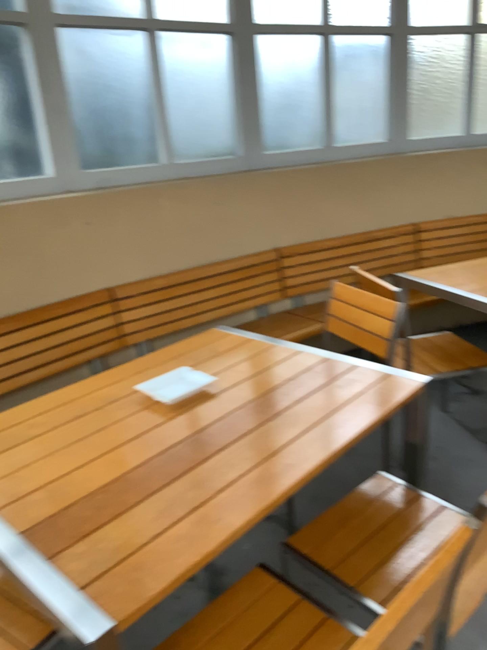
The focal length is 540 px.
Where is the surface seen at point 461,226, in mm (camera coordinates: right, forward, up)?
(1566, 3885, 656)

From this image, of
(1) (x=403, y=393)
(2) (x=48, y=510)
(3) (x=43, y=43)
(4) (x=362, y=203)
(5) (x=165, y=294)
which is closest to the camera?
(2) (x=48, y=510)

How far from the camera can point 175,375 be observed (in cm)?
173

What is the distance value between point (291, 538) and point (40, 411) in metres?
0.80

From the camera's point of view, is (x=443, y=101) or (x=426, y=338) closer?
(x=426, y=338)

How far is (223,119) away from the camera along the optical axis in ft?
10.4

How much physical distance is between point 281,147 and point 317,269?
0.79 metres

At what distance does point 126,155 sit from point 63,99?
0.41 metres

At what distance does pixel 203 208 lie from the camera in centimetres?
304

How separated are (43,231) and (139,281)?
21.9 inches

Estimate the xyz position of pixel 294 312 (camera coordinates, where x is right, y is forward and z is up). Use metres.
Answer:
(0.31, 3.28, 0.03)

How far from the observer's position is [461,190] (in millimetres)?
3867

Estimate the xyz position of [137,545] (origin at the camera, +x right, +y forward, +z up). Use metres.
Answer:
(-0.20, 1.04, -0.43)

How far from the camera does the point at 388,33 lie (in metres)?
3.49

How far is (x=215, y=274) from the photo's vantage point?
3068mm

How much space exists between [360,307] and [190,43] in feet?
5.95

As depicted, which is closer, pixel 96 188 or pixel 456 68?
pixel 96 188

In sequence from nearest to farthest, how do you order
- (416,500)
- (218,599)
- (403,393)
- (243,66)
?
(218,599) → (416,500) → (403,393) → (243,66)

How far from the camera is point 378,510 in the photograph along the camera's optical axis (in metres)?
1.51

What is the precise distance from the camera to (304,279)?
3457 mm

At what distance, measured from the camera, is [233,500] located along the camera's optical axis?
1.15m

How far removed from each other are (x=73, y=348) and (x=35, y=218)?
24.1 inches

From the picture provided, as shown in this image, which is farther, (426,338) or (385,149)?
(385,149)
